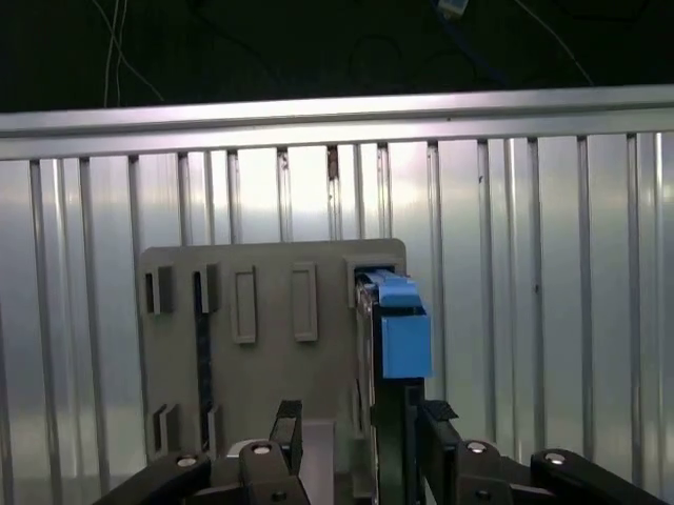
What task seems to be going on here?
Inserting or removing a slotted part
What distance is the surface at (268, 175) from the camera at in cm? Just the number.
33.0
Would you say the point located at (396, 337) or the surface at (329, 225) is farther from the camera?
surface at (329, 225)
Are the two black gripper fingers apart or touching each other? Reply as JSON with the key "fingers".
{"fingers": "apart"}
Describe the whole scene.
A grey plastic panel with several raised slots lies on a shiny, ribbed metal surface. A narrow dark part with a bright blue end sits at the panel's right side, with black gripper fingers reaching in from the bottom. The area beyond the metal surface is dark, with a few thin cables.
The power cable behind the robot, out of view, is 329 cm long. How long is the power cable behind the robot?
The power cable behind the robot is 329 cm long.
